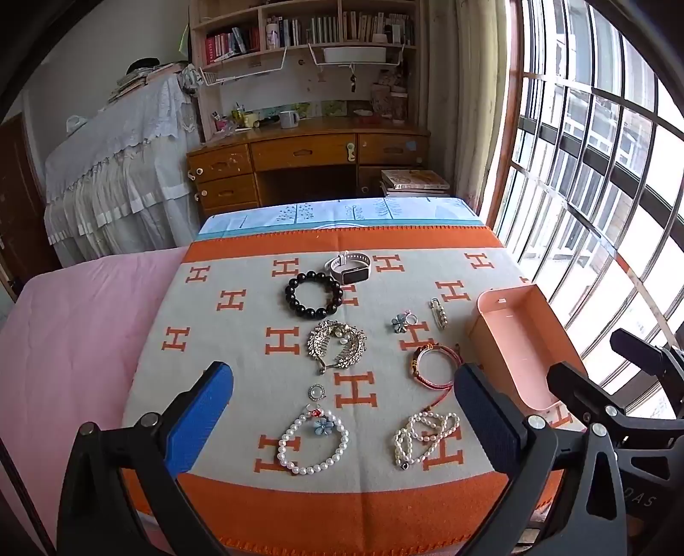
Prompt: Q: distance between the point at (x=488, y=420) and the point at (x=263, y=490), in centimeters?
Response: 24.0 centimeters

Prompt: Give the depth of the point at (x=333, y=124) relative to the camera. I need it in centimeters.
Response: 113.7 centimeters

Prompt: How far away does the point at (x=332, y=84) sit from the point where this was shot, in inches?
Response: 48.8 inches

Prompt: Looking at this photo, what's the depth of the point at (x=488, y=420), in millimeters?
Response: 74 millimeters

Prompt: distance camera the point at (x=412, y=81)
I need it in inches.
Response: 41.8 inches

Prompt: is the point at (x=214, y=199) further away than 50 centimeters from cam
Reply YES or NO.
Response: YES

